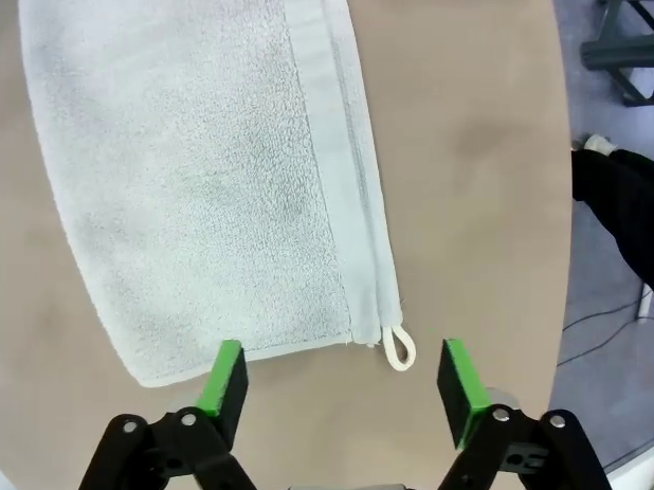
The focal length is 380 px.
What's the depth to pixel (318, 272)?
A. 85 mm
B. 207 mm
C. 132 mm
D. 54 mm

B. 207 mm

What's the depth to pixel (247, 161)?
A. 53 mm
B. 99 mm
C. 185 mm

C. 185 mm

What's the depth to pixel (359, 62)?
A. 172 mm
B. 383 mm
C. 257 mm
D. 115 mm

A. 172 mm

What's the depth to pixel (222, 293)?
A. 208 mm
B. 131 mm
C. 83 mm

A. 208 mm

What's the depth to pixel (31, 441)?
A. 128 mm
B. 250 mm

B. 250 mm

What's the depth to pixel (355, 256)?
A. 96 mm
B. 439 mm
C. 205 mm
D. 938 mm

C. 205 mm

